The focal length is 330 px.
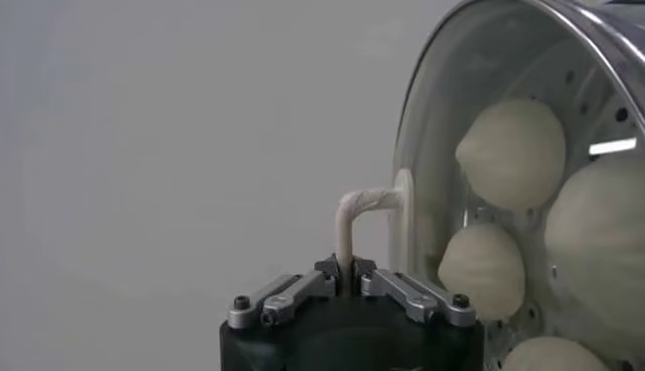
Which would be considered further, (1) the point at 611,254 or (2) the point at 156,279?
(2) the point at 156,279

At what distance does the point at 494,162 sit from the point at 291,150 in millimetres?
313

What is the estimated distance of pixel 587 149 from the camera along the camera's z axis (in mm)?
192

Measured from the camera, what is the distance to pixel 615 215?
0.13 metres

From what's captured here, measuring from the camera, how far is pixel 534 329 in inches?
9.57

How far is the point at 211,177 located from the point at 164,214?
0.08 m

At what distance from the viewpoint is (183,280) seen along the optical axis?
0.46m

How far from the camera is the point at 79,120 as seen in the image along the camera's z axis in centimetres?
46.1

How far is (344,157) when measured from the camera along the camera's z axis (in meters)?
0.50

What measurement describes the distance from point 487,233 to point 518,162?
71 millimetres

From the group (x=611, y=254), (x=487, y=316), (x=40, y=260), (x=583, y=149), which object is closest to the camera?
(x=611, y=254)

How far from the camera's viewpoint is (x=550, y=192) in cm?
21.9

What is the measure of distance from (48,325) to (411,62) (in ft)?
2.08

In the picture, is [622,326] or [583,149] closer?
[622,326]

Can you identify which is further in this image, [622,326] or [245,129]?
[245,129]

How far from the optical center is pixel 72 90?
464mm

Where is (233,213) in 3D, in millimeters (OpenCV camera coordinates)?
(-130, 38, 475)

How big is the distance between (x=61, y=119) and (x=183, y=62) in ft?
0.61

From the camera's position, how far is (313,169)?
49.1 cm

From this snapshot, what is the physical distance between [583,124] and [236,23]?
18.36 inches

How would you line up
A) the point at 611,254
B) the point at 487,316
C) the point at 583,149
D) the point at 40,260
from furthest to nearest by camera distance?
the point at 40,260
the point at 487,316
the point at 583,149
the point at 611,254

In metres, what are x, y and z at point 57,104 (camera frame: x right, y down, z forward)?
(-0.374, -0.116, 0.461)

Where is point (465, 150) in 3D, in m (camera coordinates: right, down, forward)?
(0.105, -0.027, 0.246)
